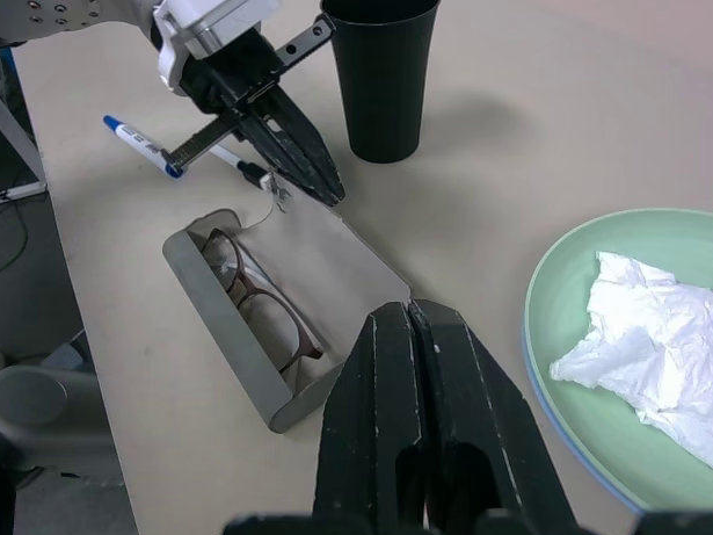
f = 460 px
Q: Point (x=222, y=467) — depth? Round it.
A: 9 in
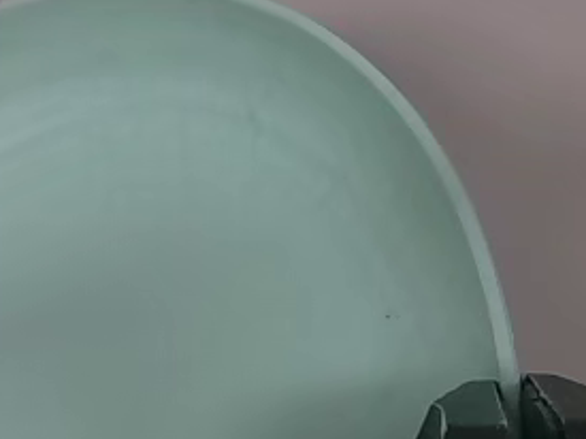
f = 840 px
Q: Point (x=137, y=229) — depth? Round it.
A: 6 in
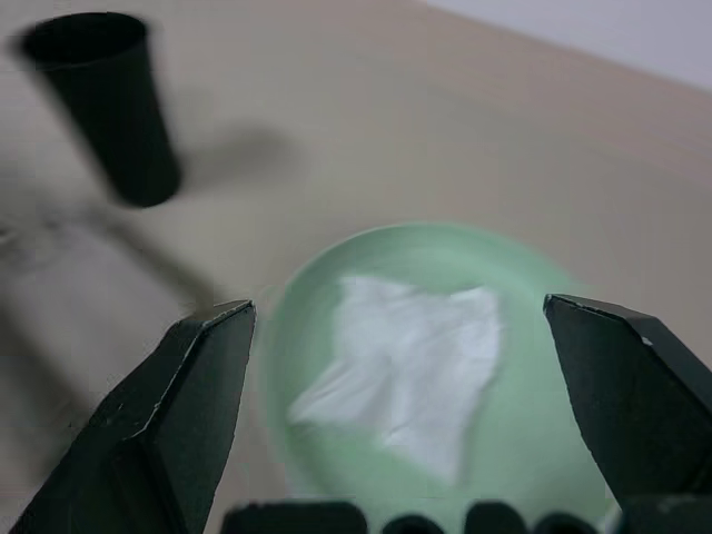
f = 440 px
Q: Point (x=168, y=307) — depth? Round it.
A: 11 in
